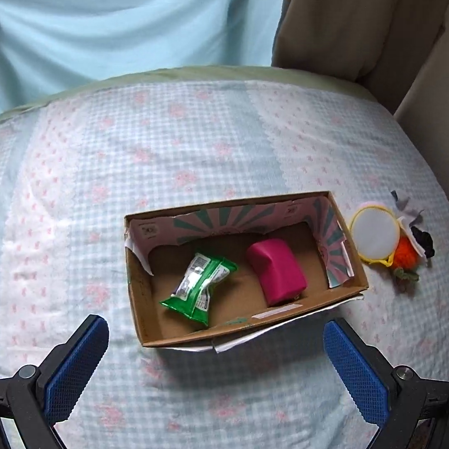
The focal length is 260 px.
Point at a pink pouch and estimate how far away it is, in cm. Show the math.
Location: (271, 258)
Edges: (263, 240), (290, 299)
Apparent size = sqrt((290 - 263)**2 + (299 - 240)**2) = 65 px
True size ~ 9.9 cm
Distance = focal length * true size / apparent size = 260 * 9.9 / 65 = 39.6 cm
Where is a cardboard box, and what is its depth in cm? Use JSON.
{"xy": [162, 241], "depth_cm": 40.1}
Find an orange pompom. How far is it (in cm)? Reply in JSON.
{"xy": [407, 258], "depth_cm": 39.0}
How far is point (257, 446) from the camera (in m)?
0.303
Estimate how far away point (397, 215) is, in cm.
49.0
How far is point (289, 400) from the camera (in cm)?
33.8
